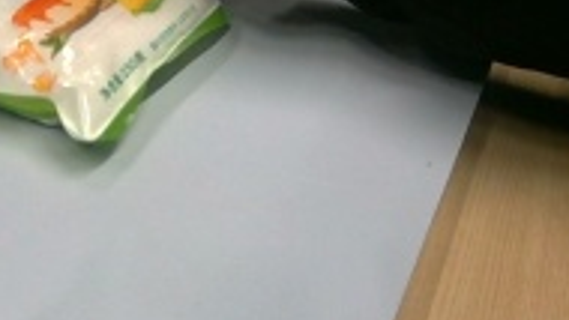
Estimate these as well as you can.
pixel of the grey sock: Not in frame.
closer one (the surface at 271,270, the surface at 303,180): The surface at 271,270.
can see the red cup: False.
sensor-to-bag @ 4,28 distance: 28.7 centimetres.
